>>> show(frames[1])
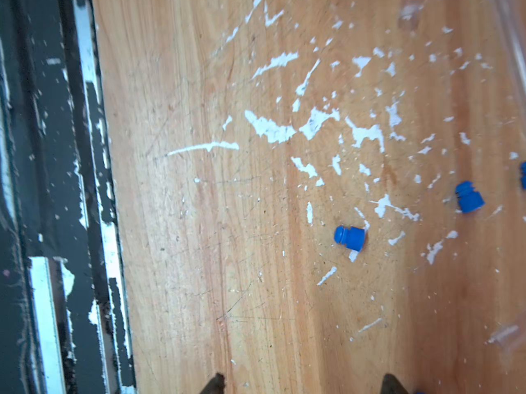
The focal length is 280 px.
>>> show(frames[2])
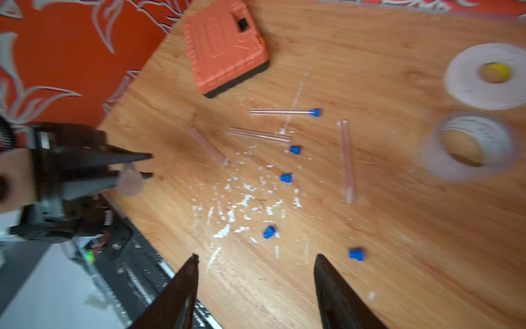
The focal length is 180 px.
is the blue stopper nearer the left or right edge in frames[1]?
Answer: right
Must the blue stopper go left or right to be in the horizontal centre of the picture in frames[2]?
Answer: left
